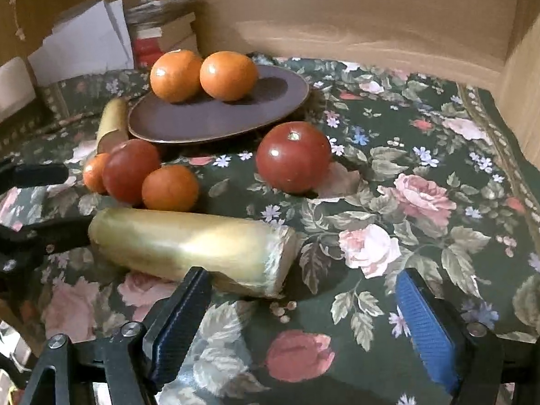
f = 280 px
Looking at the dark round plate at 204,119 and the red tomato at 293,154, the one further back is the dark round plate.
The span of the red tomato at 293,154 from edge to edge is 4.6 cm.
